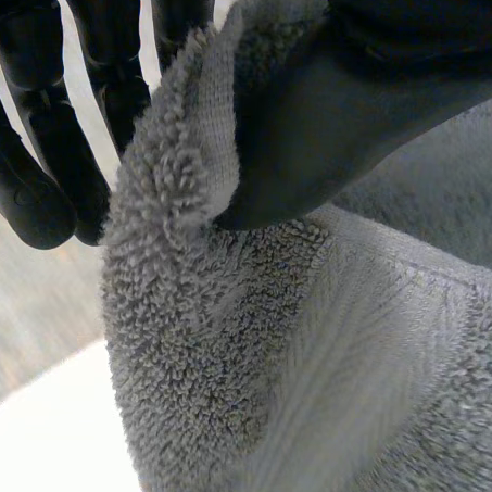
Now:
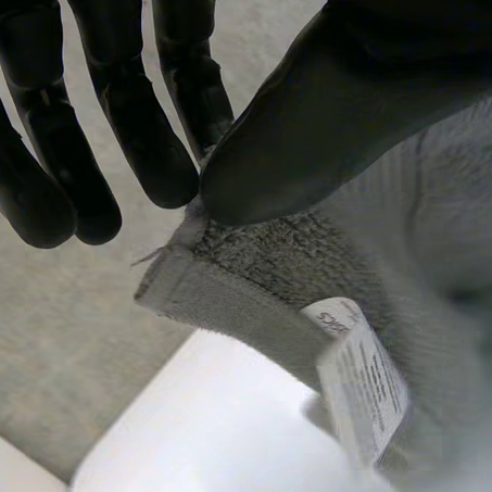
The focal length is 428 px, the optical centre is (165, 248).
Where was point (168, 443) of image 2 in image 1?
[81, 426]
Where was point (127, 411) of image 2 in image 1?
[55, 371]
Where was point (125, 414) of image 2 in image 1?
[51, 374]
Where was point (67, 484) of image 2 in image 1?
out of view
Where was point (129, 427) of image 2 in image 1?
[50, 390]
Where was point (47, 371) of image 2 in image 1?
out of view
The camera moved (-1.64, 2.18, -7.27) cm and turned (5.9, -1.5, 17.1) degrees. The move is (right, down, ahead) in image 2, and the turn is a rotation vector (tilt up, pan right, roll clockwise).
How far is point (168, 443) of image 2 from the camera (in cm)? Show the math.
Match in image 1: (81, 426)
Lens distortion: small
Corrected for the turn = (81, 426) rotated by (-5.9, 1.5, -17.1) degrees = (154, 495)
Parallax in y = 495 − 443 = 52 px
Pixels from centre = 495 − 248 = 247 px
Depth = (focal length × move down − pixels from centre × move ahead) ÷ parallax = (428 × 2.18 − 247 × (-7.27)) ÷ 52 = (933.04 − (-1795.69)) ÷ 52 = 2728.73 ÷ 52 = 52.5 cm
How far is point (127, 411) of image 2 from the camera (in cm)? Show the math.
Match in image 1: (55, 371)
Lens distortion: small
Corrected for the turn = (55, 371) rotated by (-5.9, 1.5, -17.1) degrees = (112, 446)
Parallax in y = 446 − 411 = 35 px
Pixels from centre = 446 − 248 = 198 px
Depth = (focal length × move down − pixels from centre × move ahead) ÷ parallax = (428 × 2.18 − 198 × (-7.27)) ÷ 35 = (933.04 − (-1439.46)) ÷ 35 = 2372.5 ÷ 35 = 67.8 cm
